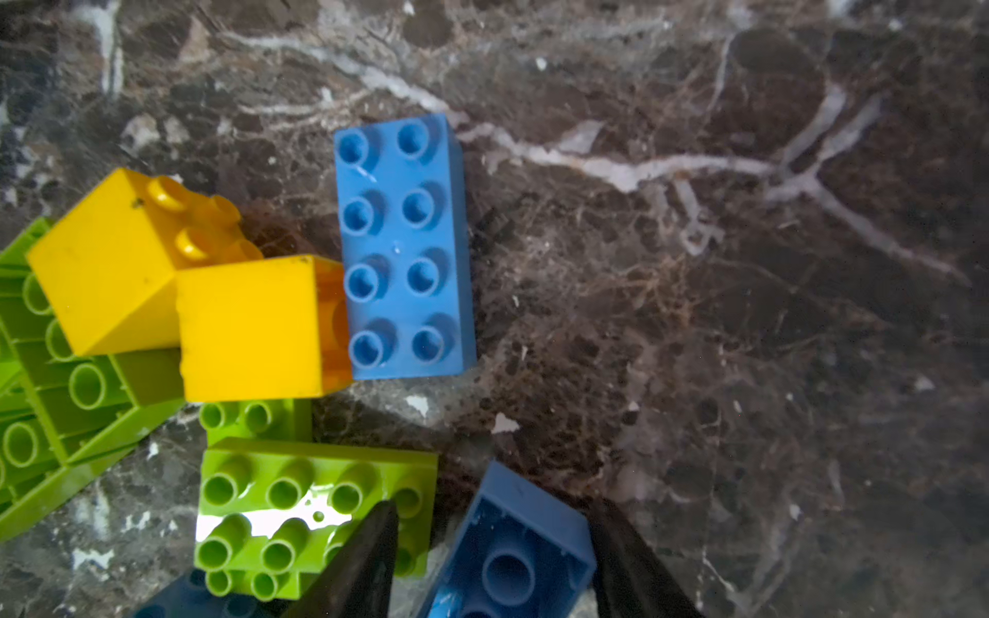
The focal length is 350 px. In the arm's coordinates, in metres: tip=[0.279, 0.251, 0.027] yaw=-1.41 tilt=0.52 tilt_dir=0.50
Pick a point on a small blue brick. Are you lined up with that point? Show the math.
Small blue brick: pixel (511, 556)
Where the gripper would land: (486, 518)
Offset right in the picture ≈ 0.007 m
Offset up in the picture ≈ -0.006 m
Picture right, in the arm's axes = (cos(yaw), sin(yaw)) = (cos(-1.41), sin(-1.41)) = (0.160, -0.987)
Picture up, in the arm's axes = (-sin(yaw), cos(yaw)) = (0.987, 0.160)
Move = offset right × picture right + offset up × picture up = 0.007 × (0.160, -0.987) + (-0.006) × (0.987, 0.160) = (-0.005, -0.008) m
Goal = tip + move = (0.279, 0.251) + (-0.005, -0.008) = (0.274, 0.243) m
Length of the move = √((-0.005)² + (-0.008)²) = 0.009 m
Lined up (within 0.02 m)? 0.009 < 0.02, so yes
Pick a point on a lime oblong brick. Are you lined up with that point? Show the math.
Lime oblong brick: pixel (316, 514)
Where the gripper would land: (486, 518)
Offset right in the picture ≈ -0.048 m
Offset up in the picture ≈ -0.001 m
Picture right, in the arm's axes = (cos(yaw), sin(yaw)) = (cos(-1.41), sin(-1.41)) = (0.160, -0.987)
Picture up, in the arm's axes = (-sin(yaw), cos(yaw)) = (0.987, 0.160)
Move = offset right × picture right + offset up × picture up = -0.048 × (0.160, -0.987) + (-0.001) × (0.987, 0.160) = (-0.009, 0.047) m
Goal = tip + move = (0.279, 0.251) + (-0.009, 0.047) = (0.270, 0.298) m
Length of the move = √((-0.009)² + 0.047²) = 0.048 m
Lined up (within 0.02 m)? 0.048 ≥ 0.02, so no
